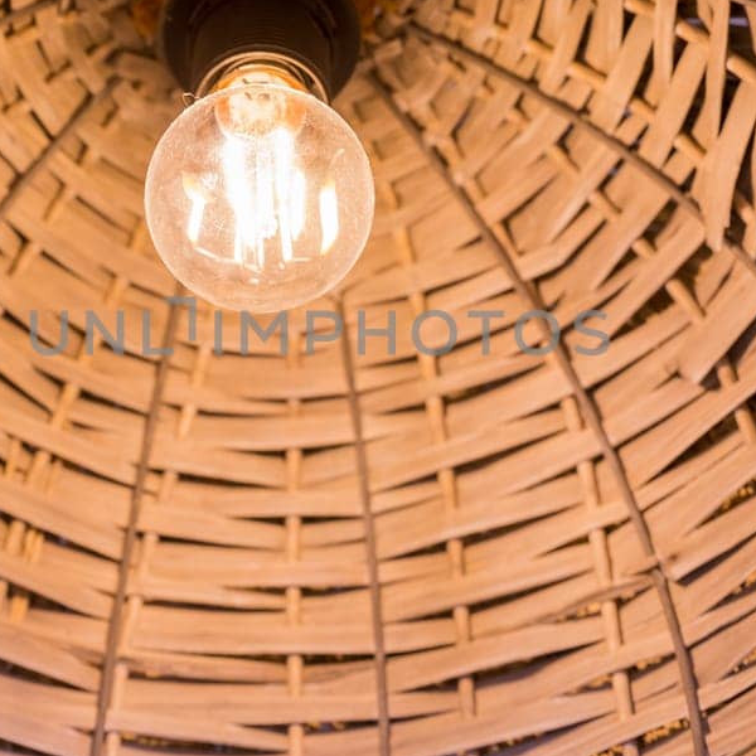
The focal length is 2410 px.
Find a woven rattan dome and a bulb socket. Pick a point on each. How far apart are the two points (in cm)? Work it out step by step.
Woven rattan dome: pixel (193, 490), depth ≈ 61.8 cm
Bulb socket: pixel (261, 17), depth ≈ 59.4 cm
Offset in the image plane ≈ 12.0 cm
Depth offset = 61.8 - 59.4 = 2.4 cm
Straight-line distance = √(offset in the image plane² + depth offset²) = √(12.0² + 2.4²) = 12.2 cm
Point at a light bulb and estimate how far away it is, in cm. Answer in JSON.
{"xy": [260, 189], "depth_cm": 58.2}
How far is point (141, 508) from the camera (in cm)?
60.9
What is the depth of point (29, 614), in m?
0.591
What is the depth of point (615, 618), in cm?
57.9
